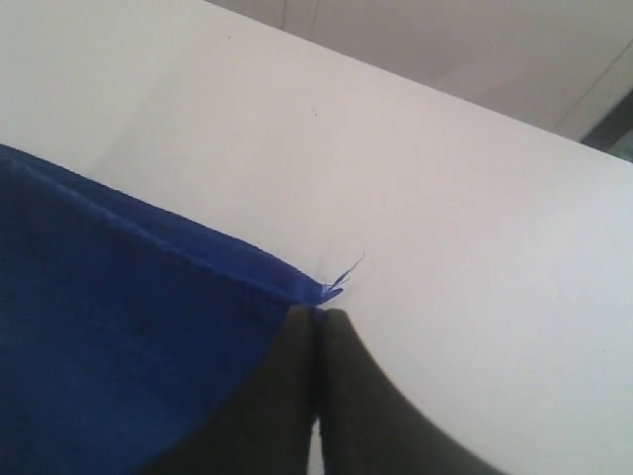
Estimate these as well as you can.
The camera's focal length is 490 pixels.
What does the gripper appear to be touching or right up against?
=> Its dark tips are at the corner of the blue fabric.
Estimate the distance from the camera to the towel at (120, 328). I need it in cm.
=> 31.4 cm
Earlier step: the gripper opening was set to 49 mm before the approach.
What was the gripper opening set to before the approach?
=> 49 mm
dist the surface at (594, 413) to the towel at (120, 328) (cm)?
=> 33.9 cm
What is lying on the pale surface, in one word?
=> Cloth
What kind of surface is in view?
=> It is a plain, smooth, pale surface, like a white tabletop.
